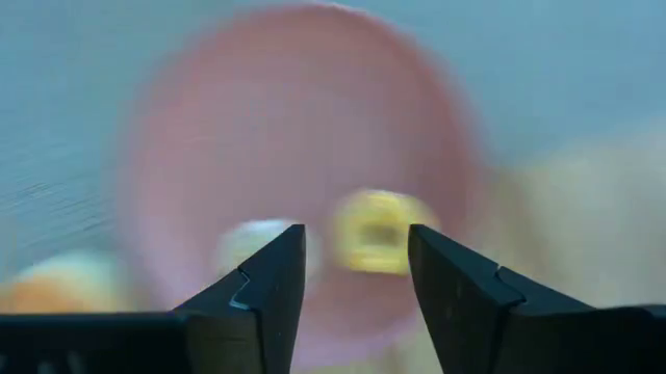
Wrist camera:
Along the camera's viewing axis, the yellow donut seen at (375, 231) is nineteen centimetres out.
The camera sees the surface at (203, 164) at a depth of twenty centimetres.
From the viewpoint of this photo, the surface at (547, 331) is five centimetres away.
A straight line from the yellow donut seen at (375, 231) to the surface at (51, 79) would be twenty-five centimetres long.
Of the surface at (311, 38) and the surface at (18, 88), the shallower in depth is the surface at (311, 38).
